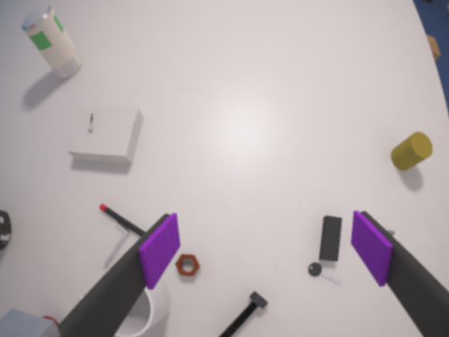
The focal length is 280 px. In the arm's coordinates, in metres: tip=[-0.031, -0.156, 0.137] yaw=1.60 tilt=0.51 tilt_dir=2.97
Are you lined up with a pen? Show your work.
Pen: at (121, 220)
Spot straight below the gripper: (245, 250)
Offset right in the image ≈ -0.157 m
Offset up in the image ≈ 0.032 m
Image right, in the arm's axes = (cos(yaw), sin(yaw)) = (cos(1.60), sin(1.60)) = (-0.029, 1.000)
Image up, in the arm's axes = (-sin(yaw), cos(yaw)) = (-1.000, -0.029)
Move = offset right × image right + offset up × image up = -0.157 × (-0.029, 1.000) + 0.032 × (-1.000, -0.029) = (-0.027, -0.158) m
Target = tip + move = (-0.031, -0.156) + (-0.027, -0.158) = (-0.058, -0.314) m
Distance to move = √((-0.027)² + (-0.158)²) = 0.160 m
Lined up (within 0.02 m)? 0.160 ≥ 0.02, so no
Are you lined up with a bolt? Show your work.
Bolt: at (242, 318)
Spot straight below the gripper: (245, 250)
Offset right in the image ≈ -0.005 m
Offset up in the image ≈ -0.081 m
Image right, in the arm's axes = (cos(yaw), sin(yaw)) = (cos(1.60), sin(1.60)) = (-0.029, 1.000)
Image up, in the arm's axes = (-sin(yaw), cos(yaw)) = (-1.000, -0.029)
Move = offset right × image right + offset up × image up = -0.005 × (-0.029, 1.000) + (-0.081) × (-1.000, -0.029) = (0.081, -0.003) m
Target = tip + move = (-0.031, -0.156) + (0.081, -0.003) = (0.050, -0.159) m
Distance to move = √(0.081² + (-0.003)²) = 0.081 m
Lined up (within 0.02 m)? 0.081 ≥ 0.02, so no
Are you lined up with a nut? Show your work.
Nut: at (182, 269)
Spot straight below the gripper: (245, 250)
Offset right in the image ≈ -0.075 m
Offset up in the image ≈ -0.025 m
Image right, in the arm's axes = (cos(yaw), sin(yaw)) = (cos(1.60), sin(1.60)) = (-0.029, 1.000)
Image up, in the arm's axes = (-sin(yaw), cos(yaw)) = (-1.000, -0.029)
Move = offset right × image right + offset up × image up = -0.075 × (-0.029, 1.000) + (-0.025) × (-1.000, -0.029) = (0.027, -0.074) m
Target = tip + move = (-0.031, -0.156) + (0.027, -0.074) = (-0.004, -0.230) m
Distance to move = √(0.027² + (-0.074)²) = 0.079 m
Lined up (within 0.02 m)? 0.079 ≥ 0.02, so no
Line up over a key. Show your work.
Key: at (320, 271)
Spot straight below the gripper: (245, 250)
Offset right in the image ≈ 0.093 m
Offset up in the image ≈ -0.029 m
Image right, in the arm's axes = (cos(yaw), sin(yaw)) = (cos(1.60), sin(1.60)) = (-0.029, 1.000)
Image up, in the arm's axes = (-sin(yaw), cos(yaw)) = (-1.000, -0.029)
Move = offset right × image right + offset up × image up = 0.093 × (-0.029, 1.000) + (-0.029) × (-1.000, -0.029) = (0.026, 0.094) m
Target = tip + move = (-0.031, -0.156) + (0.026, 0.094) = (-0.005, -0.062) m
Distance to move = √(0.026² + 0.094²) = 0.098 m
Lined up to begin with (within 0.02 m)? 0.098 ≥ 0.02, so no
